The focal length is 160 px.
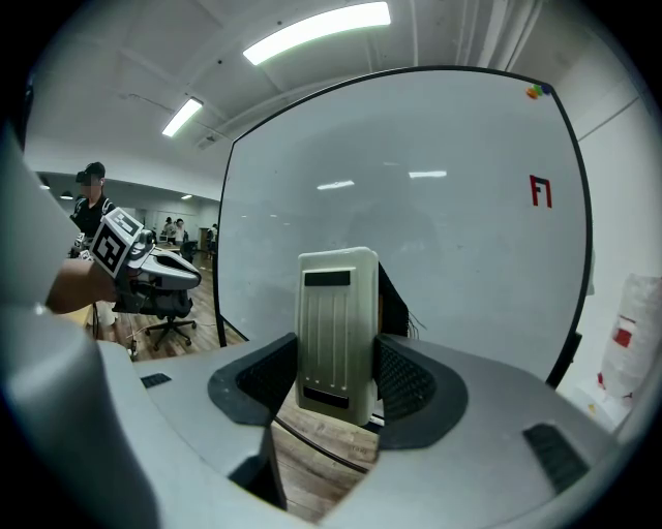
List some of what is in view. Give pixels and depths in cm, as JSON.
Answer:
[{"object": "cream eraser", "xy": [336, 332], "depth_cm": 8.6}]

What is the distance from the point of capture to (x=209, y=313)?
209.6 cm

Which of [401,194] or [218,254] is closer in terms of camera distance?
[401,194]

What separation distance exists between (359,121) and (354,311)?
417 millimetres

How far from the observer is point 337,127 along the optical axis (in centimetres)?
32.3

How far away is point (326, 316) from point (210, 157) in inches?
212.90

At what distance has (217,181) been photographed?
3744 millimetres

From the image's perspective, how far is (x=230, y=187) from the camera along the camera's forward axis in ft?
1.974

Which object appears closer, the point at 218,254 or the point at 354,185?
the point at 354,185

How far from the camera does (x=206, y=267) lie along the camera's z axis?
4219 mm

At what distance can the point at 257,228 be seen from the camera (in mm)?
485

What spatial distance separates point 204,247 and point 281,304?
5.932 m

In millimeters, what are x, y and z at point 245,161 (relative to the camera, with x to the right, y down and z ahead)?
(-358, -409, 536)

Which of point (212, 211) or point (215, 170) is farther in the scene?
point (212, 211)

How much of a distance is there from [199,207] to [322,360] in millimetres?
6150

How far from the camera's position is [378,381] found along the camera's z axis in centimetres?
7.6

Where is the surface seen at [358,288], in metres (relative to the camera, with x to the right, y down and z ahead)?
(0.015, 0.016, 0.086)

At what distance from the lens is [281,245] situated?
0.424 metres
